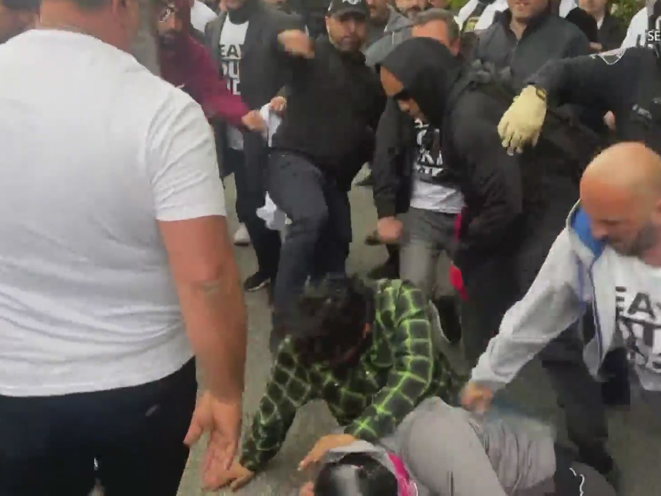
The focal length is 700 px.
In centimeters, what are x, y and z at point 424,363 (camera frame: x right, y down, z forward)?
(16, 19, 117)

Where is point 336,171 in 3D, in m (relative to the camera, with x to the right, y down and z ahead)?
(0.02, -0.22, 2.00)

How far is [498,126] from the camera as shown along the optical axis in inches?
52.4

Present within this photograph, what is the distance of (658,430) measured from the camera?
1.49m

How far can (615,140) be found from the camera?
118 cm

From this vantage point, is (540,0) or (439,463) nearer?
(439,463)

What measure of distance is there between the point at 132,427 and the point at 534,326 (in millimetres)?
676

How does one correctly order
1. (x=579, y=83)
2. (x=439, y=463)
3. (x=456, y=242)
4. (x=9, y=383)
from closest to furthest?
(x=9, y=383), (x=439, y=463), (x=579, y=83), (x=456, y=242)

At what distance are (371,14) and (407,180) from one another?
0.79 m

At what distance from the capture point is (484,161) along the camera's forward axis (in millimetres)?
1417

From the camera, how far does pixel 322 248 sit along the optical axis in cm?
199

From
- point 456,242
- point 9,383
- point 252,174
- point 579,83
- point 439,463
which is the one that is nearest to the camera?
point 9,383

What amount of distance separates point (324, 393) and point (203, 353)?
61 cm

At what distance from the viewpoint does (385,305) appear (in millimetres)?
1218

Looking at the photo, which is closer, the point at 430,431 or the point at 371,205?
the point at 430,431

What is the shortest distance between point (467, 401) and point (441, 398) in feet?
0.14

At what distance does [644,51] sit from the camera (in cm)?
123

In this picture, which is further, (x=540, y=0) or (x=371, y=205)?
(x=371, y=205)

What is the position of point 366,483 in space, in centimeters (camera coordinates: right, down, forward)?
(5, 32, 96)

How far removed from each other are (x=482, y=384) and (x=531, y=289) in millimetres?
184

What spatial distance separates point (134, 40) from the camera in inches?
28.1

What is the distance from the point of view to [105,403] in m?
0.75

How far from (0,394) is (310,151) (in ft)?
4.24
